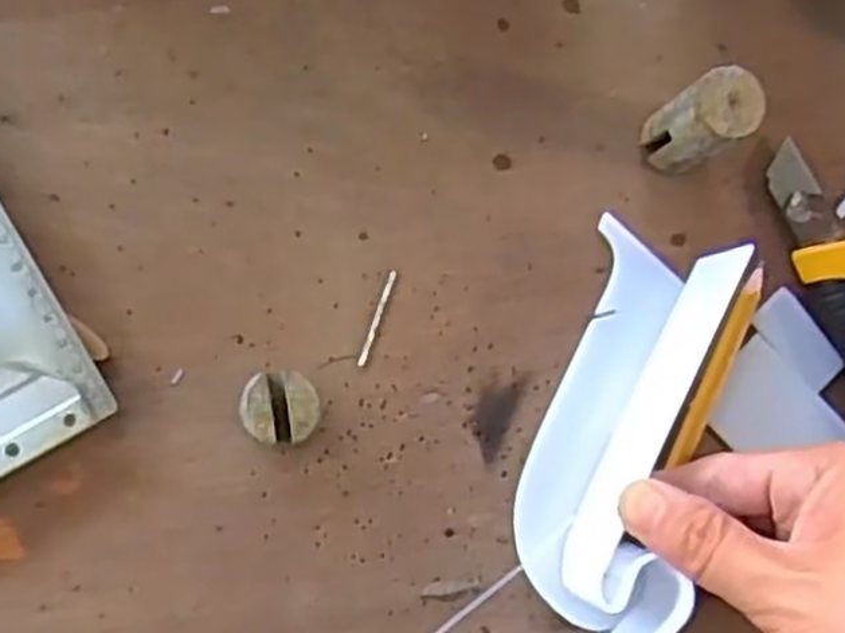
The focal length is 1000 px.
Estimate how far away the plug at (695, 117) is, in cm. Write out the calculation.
Edge pixels: (640, 148), (761, 82)
Real span: about 4.9 cm
Span in pixels = sqrt((761 - 640)^2 + (148 - 82)^2) = 138 px
Distance from the camera = focal length * real span / span in pixels = 1000 * 4.9 / 138 = 35.5 cm
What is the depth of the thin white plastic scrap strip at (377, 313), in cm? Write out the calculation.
Edge pixels: (394, 269), (361, 367)
Real span: about 3.8 cm
Span in pixels = sqrt((394 - 361)^2 + (367 - 269)^2) = 103 px
Distance from the camera = focal length * real span / span in pixels = 1000 * 3.8 / 103 = 36.9 cm
